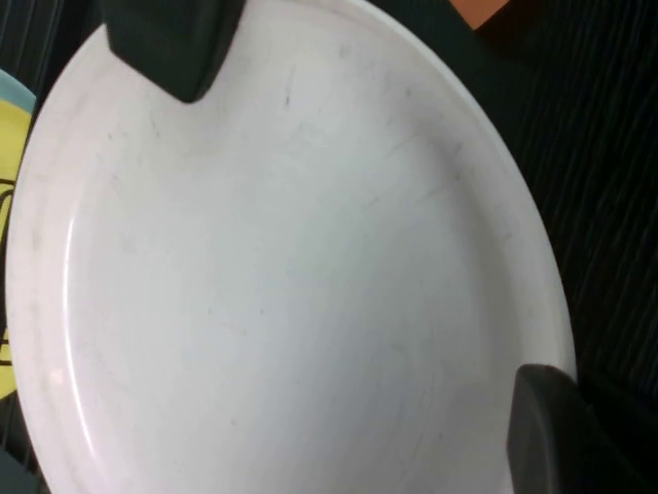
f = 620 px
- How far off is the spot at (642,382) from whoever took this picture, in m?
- 0.265 meters
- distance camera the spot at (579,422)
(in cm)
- 8.9 centimeters
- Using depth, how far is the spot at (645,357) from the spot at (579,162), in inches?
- 3.6 inches
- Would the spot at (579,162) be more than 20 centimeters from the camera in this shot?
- Yes
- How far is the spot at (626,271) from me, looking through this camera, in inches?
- 10.7 inches
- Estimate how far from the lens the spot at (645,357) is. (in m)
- 0.265 meters
